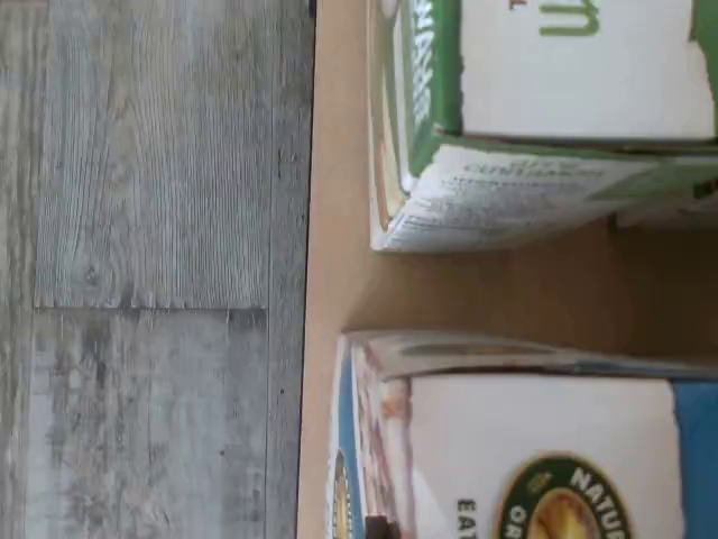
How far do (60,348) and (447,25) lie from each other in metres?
0.340

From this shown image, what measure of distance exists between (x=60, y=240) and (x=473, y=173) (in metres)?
0.324

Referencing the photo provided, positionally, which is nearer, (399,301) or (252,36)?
(399,301)

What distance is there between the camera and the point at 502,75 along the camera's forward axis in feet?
0.355

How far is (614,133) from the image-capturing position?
4.30 inches

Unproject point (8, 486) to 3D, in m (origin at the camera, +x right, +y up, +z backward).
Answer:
(-0.200, -0.114, -0.378)

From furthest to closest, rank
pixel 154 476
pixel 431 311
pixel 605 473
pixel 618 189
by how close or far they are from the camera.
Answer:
pixel 154 476 → pixel 431 311 → pixel 618 189 → pixel 605 473

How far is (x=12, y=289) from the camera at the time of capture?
1.262 feet

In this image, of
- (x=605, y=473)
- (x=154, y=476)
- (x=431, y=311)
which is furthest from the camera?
(x=154, y=476)

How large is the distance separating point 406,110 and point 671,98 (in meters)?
0.049

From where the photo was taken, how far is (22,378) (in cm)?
38.1

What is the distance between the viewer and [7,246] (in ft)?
1.267

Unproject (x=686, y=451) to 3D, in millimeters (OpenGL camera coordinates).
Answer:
(49, -26, -106)

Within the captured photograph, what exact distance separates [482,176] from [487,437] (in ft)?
0.167

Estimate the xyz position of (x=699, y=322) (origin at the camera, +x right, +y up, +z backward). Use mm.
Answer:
(151, -19, -311)

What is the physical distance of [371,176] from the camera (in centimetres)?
27.2

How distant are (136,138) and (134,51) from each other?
0.051 m

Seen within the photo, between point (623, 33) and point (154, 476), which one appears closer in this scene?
point (623, 33)

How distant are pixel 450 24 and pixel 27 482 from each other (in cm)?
37.0

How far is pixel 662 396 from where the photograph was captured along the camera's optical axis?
107 mm

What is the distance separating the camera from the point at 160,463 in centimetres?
37.9

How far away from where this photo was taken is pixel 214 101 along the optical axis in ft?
1.289

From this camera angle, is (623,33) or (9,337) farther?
(9,337)
